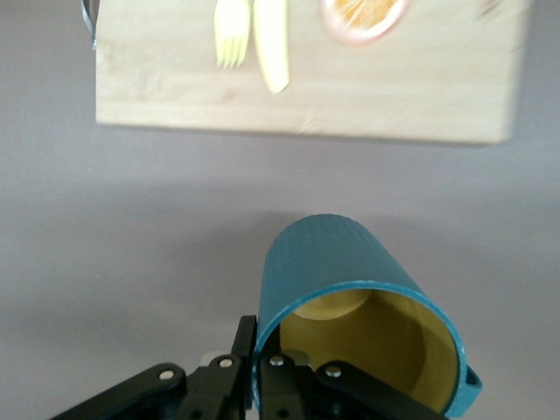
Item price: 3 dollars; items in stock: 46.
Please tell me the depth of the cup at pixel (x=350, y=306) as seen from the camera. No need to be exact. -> From where the picture was taken, the cup at pixel (x=350, y=306) is about 0.23 m away.
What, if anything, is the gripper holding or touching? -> A blue cup
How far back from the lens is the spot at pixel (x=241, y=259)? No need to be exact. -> The distance between the camera and the spot at pixel (x=241, y=259) comes out to 0.30 m.
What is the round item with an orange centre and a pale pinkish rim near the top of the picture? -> It appears to be a slice of citrus fruit.
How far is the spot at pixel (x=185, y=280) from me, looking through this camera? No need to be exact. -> The distance between the camera and the spot at pixel (x=185, y=280) comes out to 0.31 m.
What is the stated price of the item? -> 3 dollars
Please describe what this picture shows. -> A black gripper holds a blue cup with a yellow interior above a grey surface, near a light wooden board bearing a pale yellow fork, a matching utensil and what appears to be a citrus slice.
